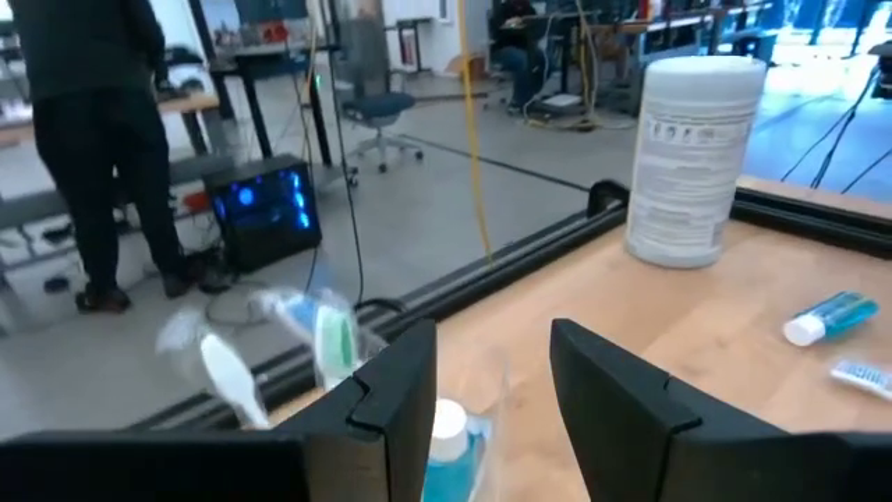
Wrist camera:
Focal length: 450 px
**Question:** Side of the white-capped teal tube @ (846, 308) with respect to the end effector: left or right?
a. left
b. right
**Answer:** b.

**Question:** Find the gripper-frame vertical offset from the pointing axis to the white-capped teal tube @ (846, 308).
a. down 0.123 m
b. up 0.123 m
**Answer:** a.

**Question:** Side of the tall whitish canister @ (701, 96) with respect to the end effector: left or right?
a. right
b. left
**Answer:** a.

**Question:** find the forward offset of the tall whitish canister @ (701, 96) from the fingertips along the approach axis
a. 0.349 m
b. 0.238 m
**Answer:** a.

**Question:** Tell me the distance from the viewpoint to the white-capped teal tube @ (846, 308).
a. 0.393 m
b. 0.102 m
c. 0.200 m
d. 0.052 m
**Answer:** a.

